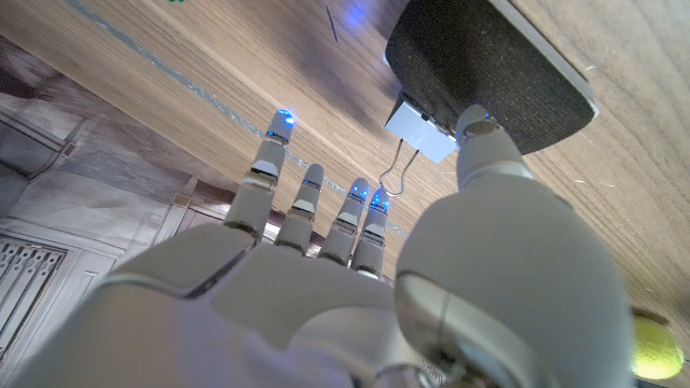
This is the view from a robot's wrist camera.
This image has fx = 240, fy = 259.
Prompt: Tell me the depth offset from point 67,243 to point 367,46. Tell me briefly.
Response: Roughly -196 mm.

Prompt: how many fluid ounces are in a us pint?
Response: there are 16 us fluid ounces in a us pint.

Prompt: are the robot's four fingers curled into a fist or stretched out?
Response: they're stretched out.

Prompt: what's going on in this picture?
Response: a pale robot hand is reaching over a wooden surface toward a dark block with a metal-handled clip by it, and part of a yellow-green ball shows at the edge.

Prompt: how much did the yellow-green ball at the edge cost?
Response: can't tell from the photo

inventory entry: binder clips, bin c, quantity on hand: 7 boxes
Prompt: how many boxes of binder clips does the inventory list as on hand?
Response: 7 boxes

